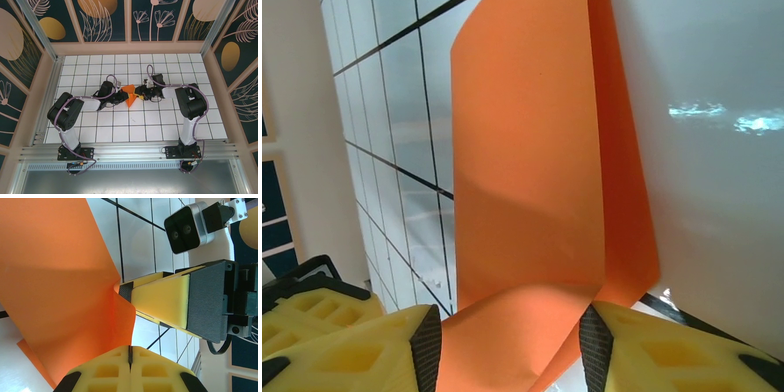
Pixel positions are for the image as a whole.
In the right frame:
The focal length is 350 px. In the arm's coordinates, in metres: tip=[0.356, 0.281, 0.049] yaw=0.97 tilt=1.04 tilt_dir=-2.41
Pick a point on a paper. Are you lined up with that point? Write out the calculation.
Paper: pixel (530, 180)
Where the gripper would land if lowered straight down: (591, 289)
Offset right in the picture ≈ -0.031 m
Offset up in the picture ≈ 0.028 m
Picture right, in the arm's axes = (cos(yaw), sin(yaw)) = (cos(0.97), sin(0.97)) = (0.565, 0.825)
Picture up, in the arm's axes = (-sin(yaw), cos(yaw)) = (-0.825, 0.565)
Move = offset right × picture right + offset up × picture up = -0.031 × (0.565, 0.825) + 0.028 × (-0.825, 0.565) = (-0.041, -0.010) m
New position = tip + move = (0.356, 0.281) + (-0.041, -0.010) = (0.315, 0.271) m
Length of the move = √((-0.041)² + (-0.010)²) = 0.042 m
Lined up (within 0.02 m)? 0.042 ≥ 0.02, so no
